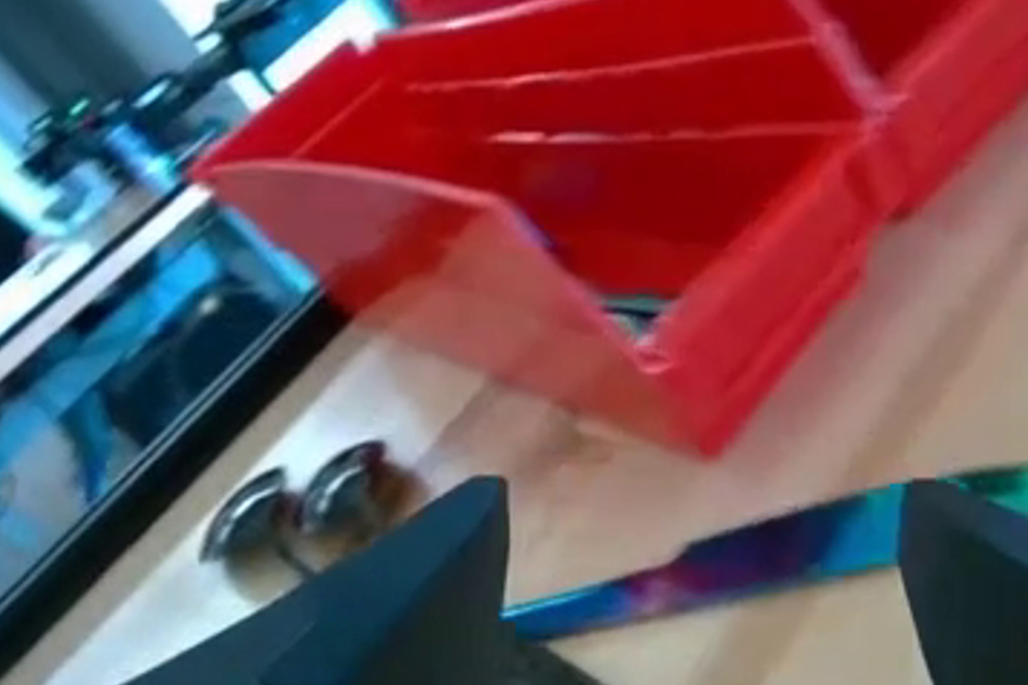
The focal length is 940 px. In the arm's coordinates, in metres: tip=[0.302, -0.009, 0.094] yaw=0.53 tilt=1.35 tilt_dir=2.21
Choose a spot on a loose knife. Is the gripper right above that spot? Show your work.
Loose knife: at (824, 554)
Going straight down, the gripper lands: below the image
Error right in the image ≈ 0.001 m
Error up in the image ≈ 0.077 m
Image right, in the arm's axes = (cos(yaw), sin(yaw)) = (cos(0.53), sin(0.53)) = (0.863, 0.506)
Image up, in the arm's axes = (-sin(yaw), cos(yaw)) = (-0.506, 0.863)
Move = error right × image right + error up × image up = 0.001 × (0.863, 0.506) + 0.077 × (-0.506, 0.863) = (-0.038, 0.067) m
New position = tip + move = (0.302, -0.009) + (-0.038, 0.067) = (0.264, 0.058) m
Length of the move = √((-0.038)² + 0.067²) = 0.077 m
Lined up (within 0.02 m)? 0.077 ≥ 0.02, so no
